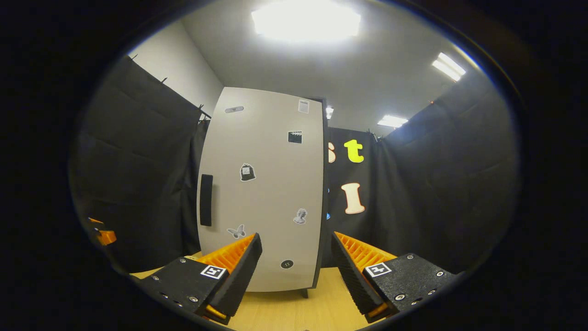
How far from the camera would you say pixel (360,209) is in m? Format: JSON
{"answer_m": 0.974}
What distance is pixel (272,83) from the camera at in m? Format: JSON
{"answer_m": 2.144}
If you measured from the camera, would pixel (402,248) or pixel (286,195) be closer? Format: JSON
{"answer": "pixel (286,195)"}
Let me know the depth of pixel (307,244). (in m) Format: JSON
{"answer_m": 0.370}
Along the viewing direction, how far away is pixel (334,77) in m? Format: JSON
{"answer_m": 1.824}
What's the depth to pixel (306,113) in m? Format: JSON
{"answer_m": 0.454}
